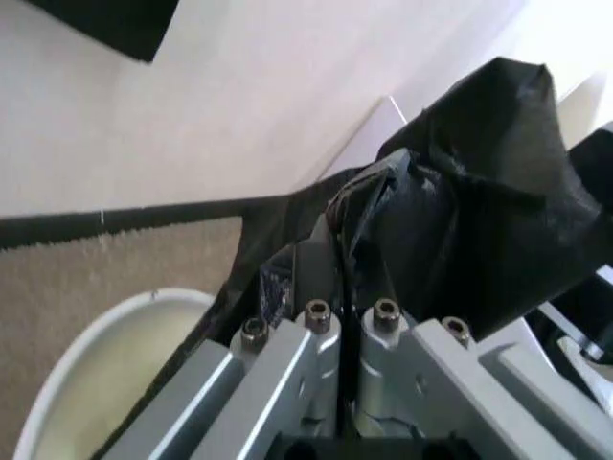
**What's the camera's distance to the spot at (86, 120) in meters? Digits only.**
0.408

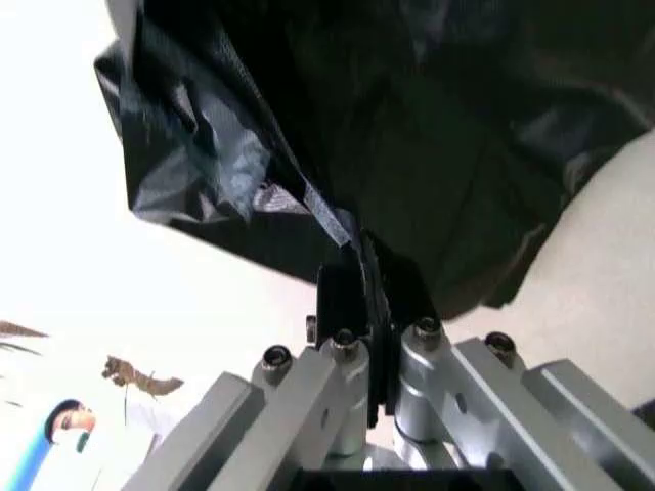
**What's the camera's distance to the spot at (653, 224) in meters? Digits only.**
0.297

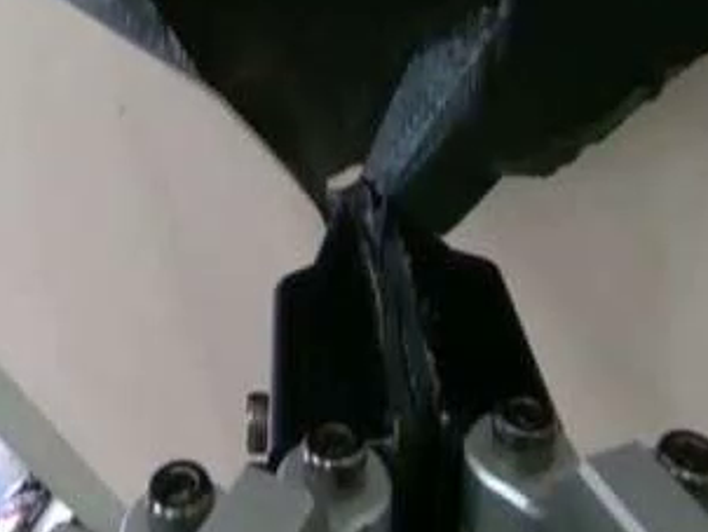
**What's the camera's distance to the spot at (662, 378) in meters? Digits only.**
0.435

